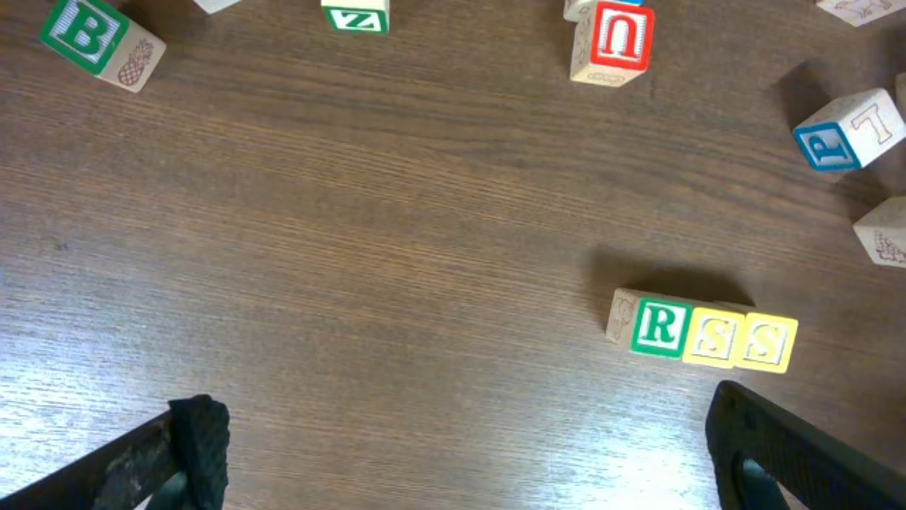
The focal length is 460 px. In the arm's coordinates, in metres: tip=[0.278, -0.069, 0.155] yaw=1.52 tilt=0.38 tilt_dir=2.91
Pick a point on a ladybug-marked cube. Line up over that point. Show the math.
Ladybug-marked cube: pixel (89, 33)
Going straight down, the gripper lands at: (429, 292)
Error right in the image ≈ -0.154 m
Error up in the image ≈ 0.121 m
Image right, in the arm's axes = (cos(yaw), sin(yaw)) = (cos(1.52), sin(1.52)) = (0.051, 0.999)
Image up, in the arm's axes = (-sin(yaw), cos(yaw)) = (-0.999, 0.051)
Move = error right · image right + error up · image up = -0.154 · (0.051, 0.999) + 0.121 · (-0.999, 0.051) = (-0.129, -0.148) m
Target = tip + move = (0.278, -0.069) + (-0.129, -0.148) = (0.149, -0.217) m
Distance to move = √((-0.129)² + (-0.148)²) = 0.196 m
Already lined up (within 0.02 m)? 0.196 ≥ 0.02, so no
